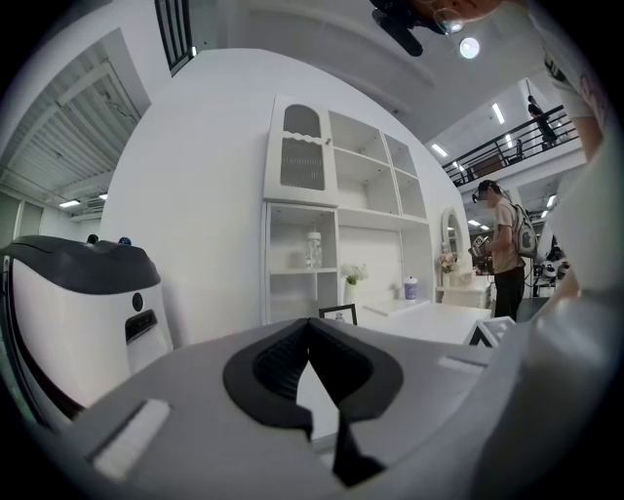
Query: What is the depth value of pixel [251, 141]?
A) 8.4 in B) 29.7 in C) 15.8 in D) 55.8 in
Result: B) 29.7 in
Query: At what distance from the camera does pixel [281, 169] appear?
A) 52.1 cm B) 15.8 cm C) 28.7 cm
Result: A) 52.1 cm
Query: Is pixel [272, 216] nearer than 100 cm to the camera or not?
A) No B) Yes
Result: B) Yes
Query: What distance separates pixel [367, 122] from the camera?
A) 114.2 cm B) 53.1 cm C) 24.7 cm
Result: A) 114.2 cm
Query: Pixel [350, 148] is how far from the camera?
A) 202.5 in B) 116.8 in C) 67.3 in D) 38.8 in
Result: D) 38.8 in
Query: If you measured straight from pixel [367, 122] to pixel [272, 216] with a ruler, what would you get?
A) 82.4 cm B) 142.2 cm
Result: B) 142.2 cm
